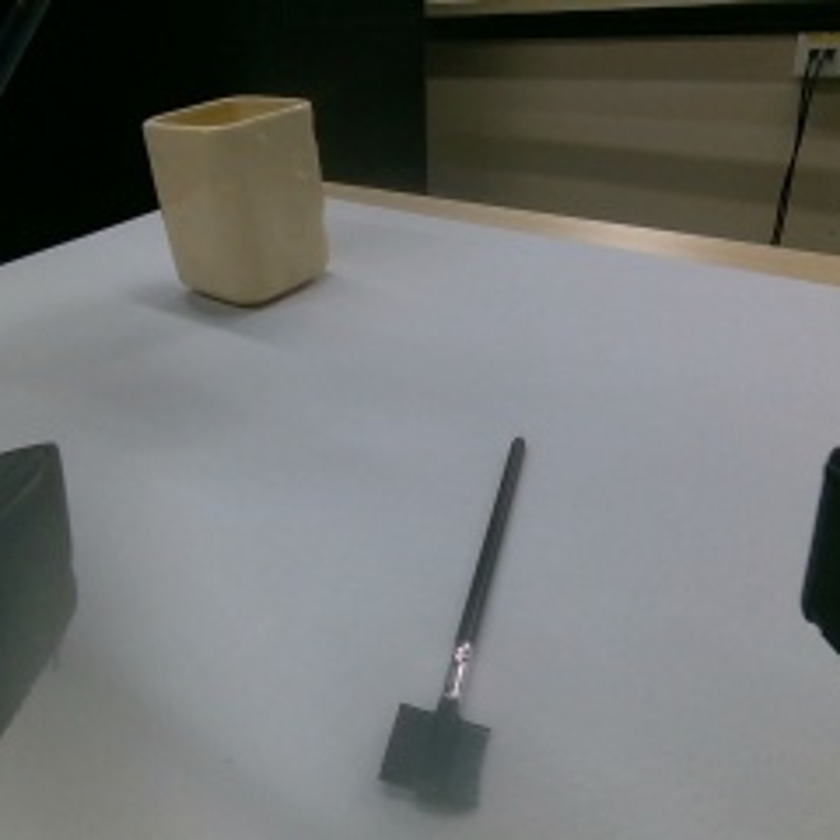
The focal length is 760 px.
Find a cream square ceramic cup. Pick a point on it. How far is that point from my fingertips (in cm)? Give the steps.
Where the fingertips would meet: at (426, 463), depth ≈ 11.2 cm
Cream square ceramic cup: at (229, 148), depth ≈ 42.0 cm
Forward = object depth - fingertip depth = 42.0 - 11.2 = 30.8 cm
Right of the fingertips ≈ -8.5 cm
Down from the fingertips ≈ -15.6 cm
Total distance = √(forward² + right² + down²) = √(30.8² + (-8.5)² + (-15.6)²) = 35.6 cm
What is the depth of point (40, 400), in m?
0.400
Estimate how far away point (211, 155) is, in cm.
42.0
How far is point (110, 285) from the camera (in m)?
0.543
